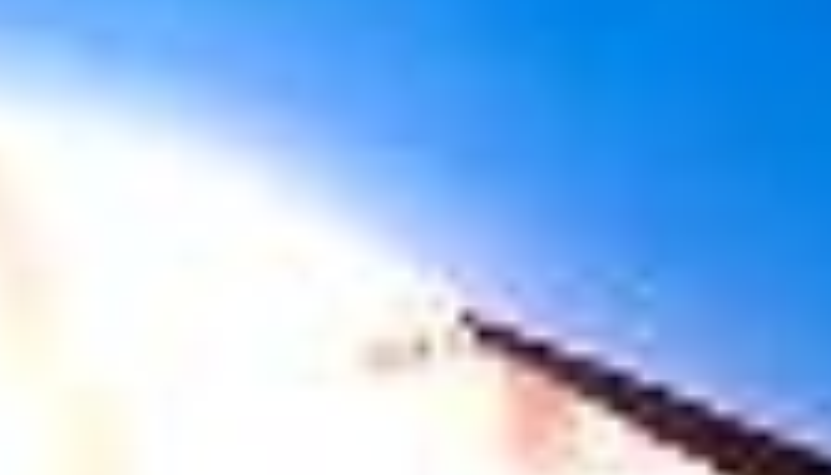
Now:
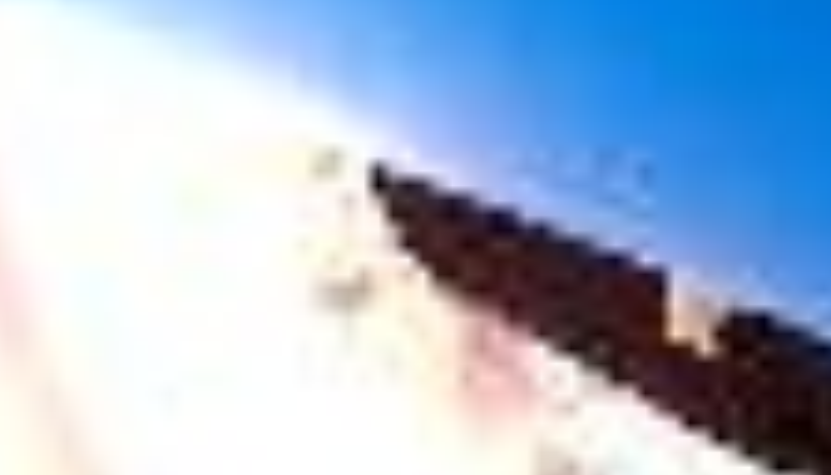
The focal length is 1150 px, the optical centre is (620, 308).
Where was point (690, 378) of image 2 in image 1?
[727, 438]
